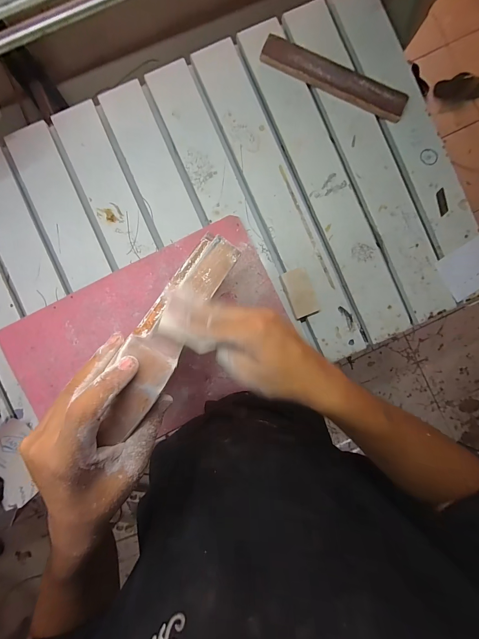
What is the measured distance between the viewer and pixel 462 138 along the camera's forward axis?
59.23 inches

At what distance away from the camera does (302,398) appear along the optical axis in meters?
0.25

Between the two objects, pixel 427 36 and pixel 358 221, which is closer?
pixel 358 221

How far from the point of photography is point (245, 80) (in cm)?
58.7

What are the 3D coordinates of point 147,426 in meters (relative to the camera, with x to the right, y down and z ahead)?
(-0.074, 0.086, 0.212)

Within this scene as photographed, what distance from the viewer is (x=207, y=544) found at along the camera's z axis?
0.24 metres

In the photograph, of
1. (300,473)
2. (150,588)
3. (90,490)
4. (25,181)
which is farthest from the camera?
(25,181)

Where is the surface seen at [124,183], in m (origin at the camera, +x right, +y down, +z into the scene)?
(-0.238, -0.274, 0.565)

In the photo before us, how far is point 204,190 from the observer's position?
0.58 meters

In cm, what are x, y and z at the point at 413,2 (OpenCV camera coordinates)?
(31.8, -58.6, 57.1)

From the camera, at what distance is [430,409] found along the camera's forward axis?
1.40m

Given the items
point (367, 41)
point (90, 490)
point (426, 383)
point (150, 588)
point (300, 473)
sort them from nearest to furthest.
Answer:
point (90, 490) → point (150, 588) → point (300, 473) → point (367, 41) → point (426, 383)

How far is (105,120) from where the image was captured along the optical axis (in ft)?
1.85

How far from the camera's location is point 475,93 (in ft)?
4.72

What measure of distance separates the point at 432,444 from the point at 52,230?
2.287 ft

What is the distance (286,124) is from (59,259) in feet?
1.77

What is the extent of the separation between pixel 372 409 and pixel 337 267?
0.38 metres

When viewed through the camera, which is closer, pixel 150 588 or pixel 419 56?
pixel 150 588

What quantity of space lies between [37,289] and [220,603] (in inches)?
23.32

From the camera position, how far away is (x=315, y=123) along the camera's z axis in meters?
0.60

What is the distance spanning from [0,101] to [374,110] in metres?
0.79

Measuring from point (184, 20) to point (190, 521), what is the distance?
1.20 meters

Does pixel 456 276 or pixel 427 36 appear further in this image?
pixel 427 36
